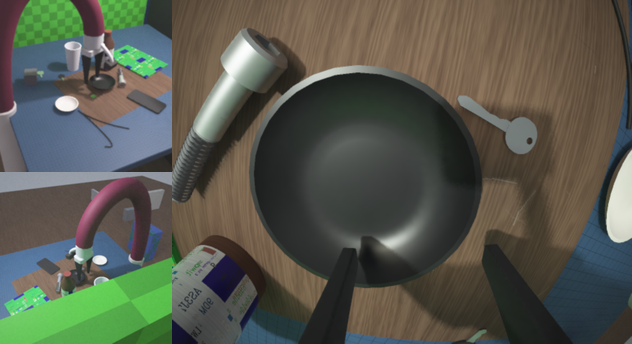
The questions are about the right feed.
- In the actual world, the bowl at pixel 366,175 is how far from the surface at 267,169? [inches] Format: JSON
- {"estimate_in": 2.0}
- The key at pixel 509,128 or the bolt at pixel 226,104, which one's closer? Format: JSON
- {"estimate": "bolt"}
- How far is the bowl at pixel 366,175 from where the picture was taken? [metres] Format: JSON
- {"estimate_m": 0.119}
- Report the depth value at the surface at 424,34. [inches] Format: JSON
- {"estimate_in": 4.1}
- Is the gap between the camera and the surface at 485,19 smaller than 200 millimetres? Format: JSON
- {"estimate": true}
